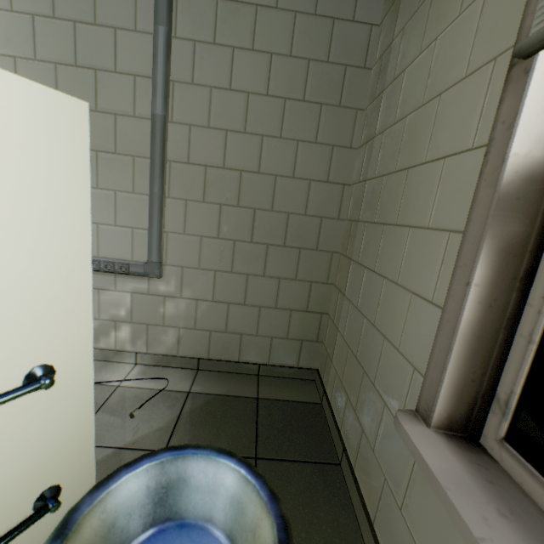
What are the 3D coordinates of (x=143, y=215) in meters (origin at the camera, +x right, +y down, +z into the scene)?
(-0.94, -0.41, 1.98)

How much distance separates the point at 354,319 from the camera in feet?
5.38

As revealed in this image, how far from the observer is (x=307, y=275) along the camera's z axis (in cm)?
212

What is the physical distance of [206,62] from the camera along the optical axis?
1.79 metres

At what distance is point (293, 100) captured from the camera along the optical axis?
185 centimetres

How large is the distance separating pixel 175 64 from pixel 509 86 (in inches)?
73.6

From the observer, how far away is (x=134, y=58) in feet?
5.80

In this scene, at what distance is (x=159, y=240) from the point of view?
198 cm

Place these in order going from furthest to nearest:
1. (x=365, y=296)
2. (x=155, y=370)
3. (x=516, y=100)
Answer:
(x=155, y=370) → (x=365, y=296) → (x=516, y=100)

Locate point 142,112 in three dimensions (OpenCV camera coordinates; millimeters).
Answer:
(-876, -1077, 1838)

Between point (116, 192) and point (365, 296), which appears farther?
point (116, 192)

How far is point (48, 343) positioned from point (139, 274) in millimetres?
1520

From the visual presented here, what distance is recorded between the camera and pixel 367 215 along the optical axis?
161cm

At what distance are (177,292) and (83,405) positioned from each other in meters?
1.45

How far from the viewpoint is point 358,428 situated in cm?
141

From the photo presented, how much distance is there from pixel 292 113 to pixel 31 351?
6.29 ft

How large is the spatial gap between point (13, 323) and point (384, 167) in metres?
1.59

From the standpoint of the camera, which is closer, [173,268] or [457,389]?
[457,389]

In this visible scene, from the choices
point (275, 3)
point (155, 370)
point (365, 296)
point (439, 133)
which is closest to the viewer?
point (439, 133)

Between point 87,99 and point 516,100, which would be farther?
point 87,99

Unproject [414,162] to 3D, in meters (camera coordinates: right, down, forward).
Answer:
(0.61, -0.47, 1.16)

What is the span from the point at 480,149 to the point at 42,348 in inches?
49.4

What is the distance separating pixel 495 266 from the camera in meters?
0.74
